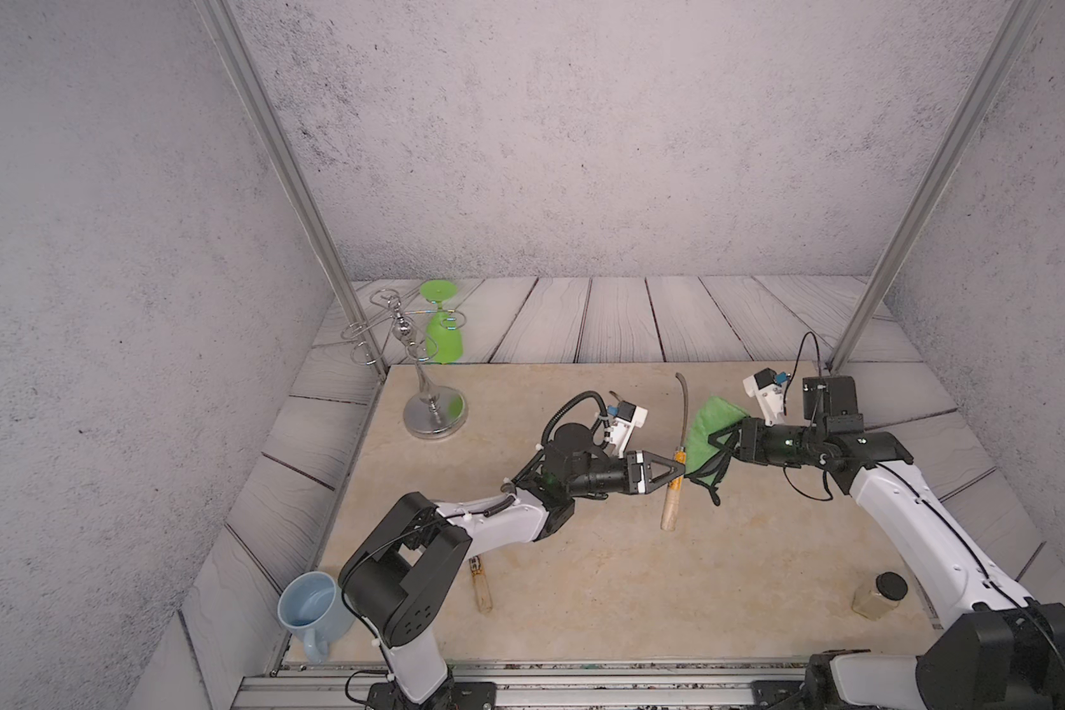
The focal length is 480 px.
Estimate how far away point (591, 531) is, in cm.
94.7
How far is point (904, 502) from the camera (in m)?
0.509
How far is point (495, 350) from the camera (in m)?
1.241
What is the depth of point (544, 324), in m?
1.171
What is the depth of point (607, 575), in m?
0.889
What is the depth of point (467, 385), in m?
1.208
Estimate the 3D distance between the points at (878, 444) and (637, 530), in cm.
49.6
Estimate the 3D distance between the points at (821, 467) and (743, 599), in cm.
37.0
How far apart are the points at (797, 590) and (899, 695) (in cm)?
34.7
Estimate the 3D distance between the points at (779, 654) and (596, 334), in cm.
77.2
